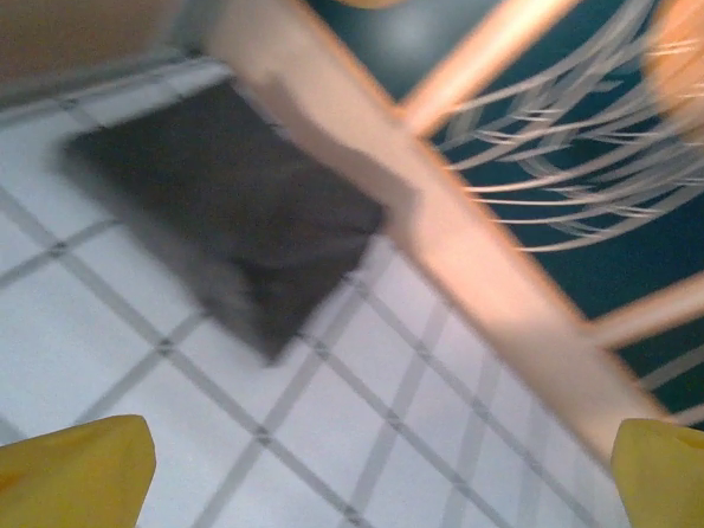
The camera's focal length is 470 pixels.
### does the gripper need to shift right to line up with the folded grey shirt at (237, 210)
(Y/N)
N

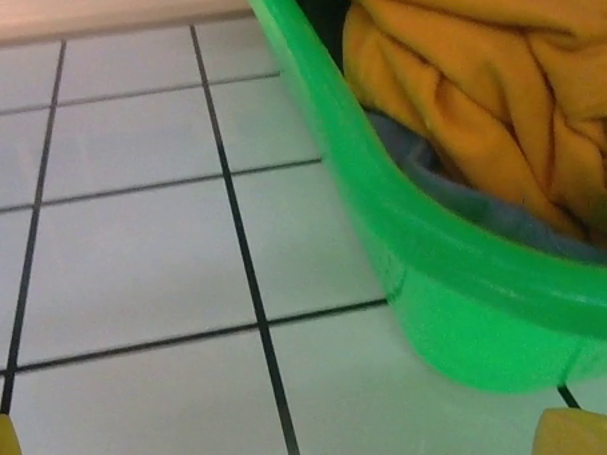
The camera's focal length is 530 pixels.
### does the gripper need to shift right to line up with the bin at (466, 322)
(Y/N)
Y

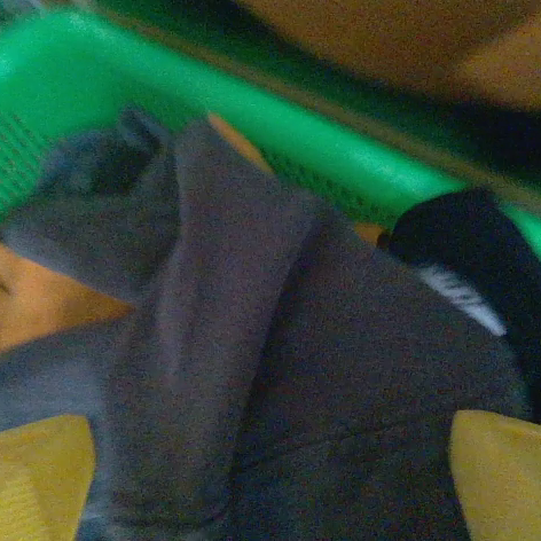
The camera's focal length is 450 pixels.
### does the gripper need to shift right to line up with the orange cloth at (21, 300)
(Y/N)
N

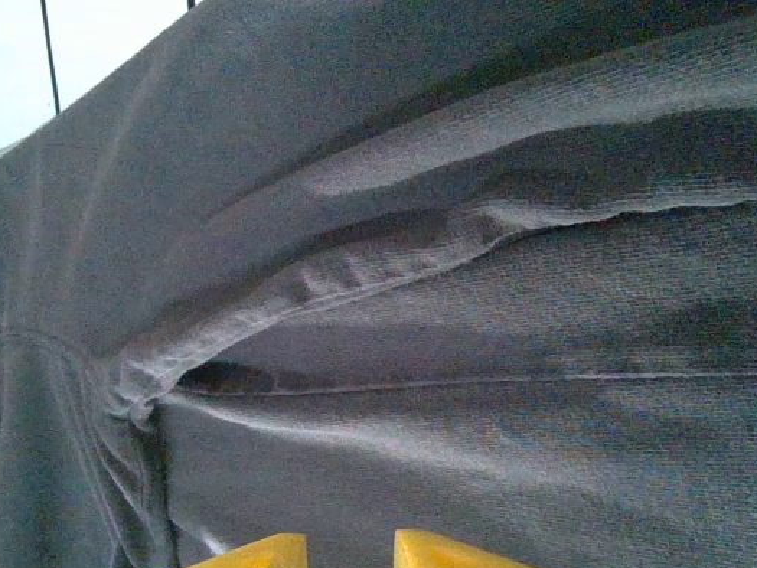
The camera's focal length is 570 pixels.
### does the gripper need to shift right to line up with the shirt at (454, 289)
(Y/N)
Y

